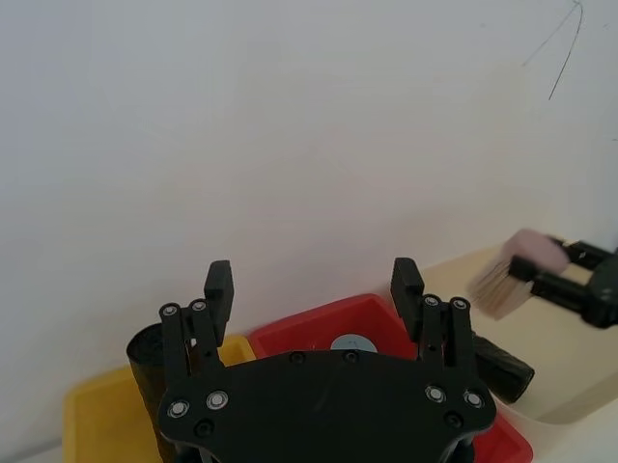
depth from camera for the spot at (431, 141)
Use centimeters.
Around 43.5 centimeters.
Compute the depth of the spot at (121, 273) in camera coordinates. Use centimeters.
Around 32.6 centimeters.
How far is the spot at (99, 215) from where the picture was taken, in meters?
Around 0.295 meters.
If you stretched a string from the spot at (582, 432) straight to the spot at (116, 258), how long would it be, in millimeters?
Around 499 millimeters.
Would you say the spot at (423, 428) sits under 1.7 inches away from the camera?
Nope.
